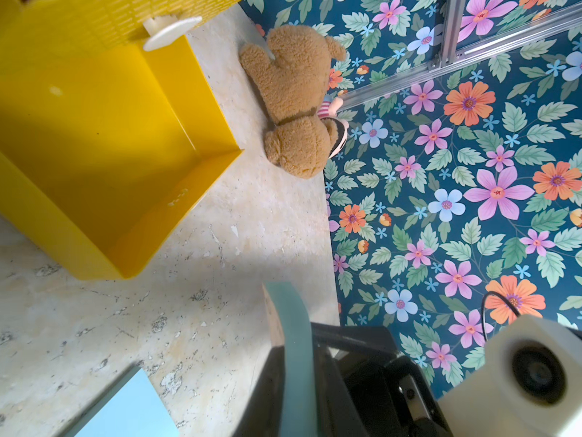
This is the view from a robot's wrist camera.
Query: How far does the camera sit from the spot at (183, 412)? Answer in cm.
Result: 25.1 centimetres
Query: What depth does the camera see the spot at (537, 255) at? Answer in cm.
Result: 57.6 centimetres
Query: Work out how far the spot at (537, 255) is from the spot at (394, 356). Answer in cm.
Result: 70.1 centimetres
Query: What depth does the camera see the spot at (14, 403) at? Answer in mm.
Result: 156 millimetres
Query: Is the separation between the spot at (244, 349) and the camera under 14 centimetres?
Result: Nope
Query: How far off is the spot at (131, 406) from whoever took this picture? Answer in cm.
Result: 20.4 centimetres
